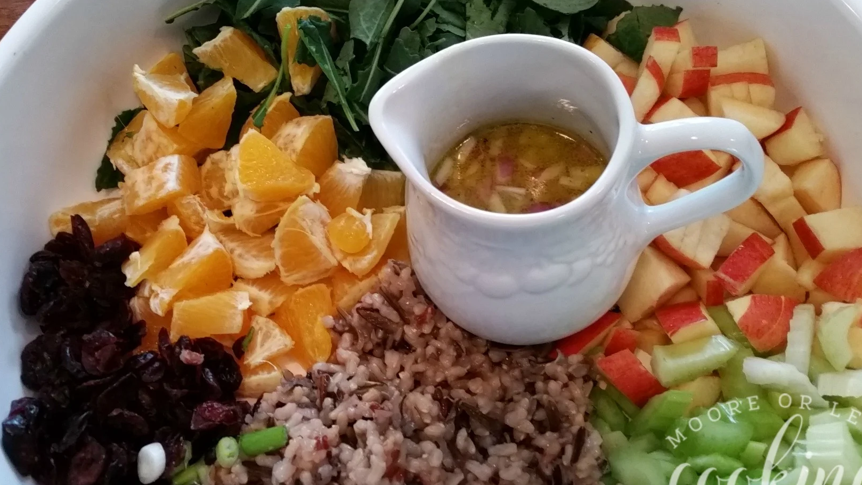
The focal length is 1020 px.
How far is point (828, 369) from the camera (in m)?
0.312
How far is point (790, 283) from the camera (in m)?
0.328
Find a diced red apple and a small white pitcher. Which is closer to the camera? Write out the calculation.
Diced red apple: pixel (834, 232), depth ~ 32.3 cm
Small white pitcher: pixel (555, 240), depth ~ 28.1 cm
Compare the depths: 28.1 < 32.3
Answer: small white pitcher
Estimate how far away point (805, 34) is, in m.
0.338
